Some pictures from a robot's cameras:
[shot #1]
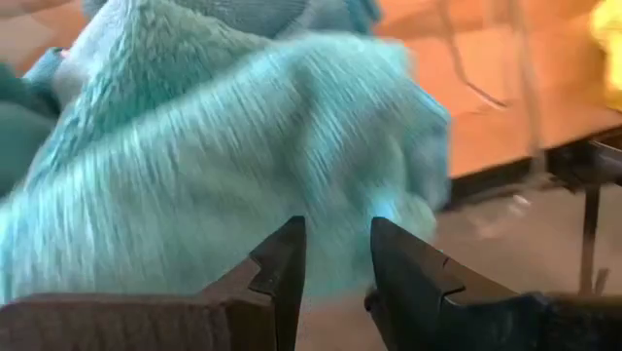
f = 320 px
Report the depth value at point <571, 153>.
About 10.1 inches from the camera.

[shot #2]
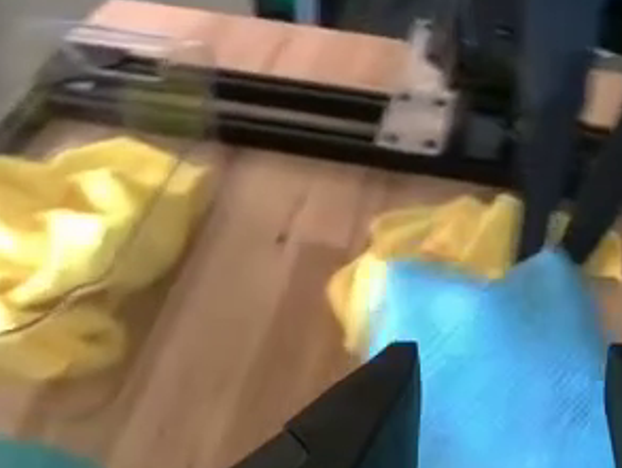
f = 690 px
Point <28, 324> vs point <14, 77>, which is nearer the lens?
Closer: point <28, 324>

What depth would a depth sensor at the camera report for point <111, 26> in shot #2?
28.0 inches, roughly.

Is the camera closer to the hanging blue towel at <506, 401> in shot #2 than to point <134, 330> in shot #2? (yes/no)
Yes.

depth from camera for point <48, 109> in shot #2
Its depth is about 24.9 inches.

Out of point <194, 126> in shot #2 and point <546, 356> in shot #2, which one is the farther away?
Point <194, 126> in shot #2 is the farther one.

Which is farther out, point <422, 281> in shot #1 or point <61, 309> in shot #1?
It's point <422, 281> in shot #1.

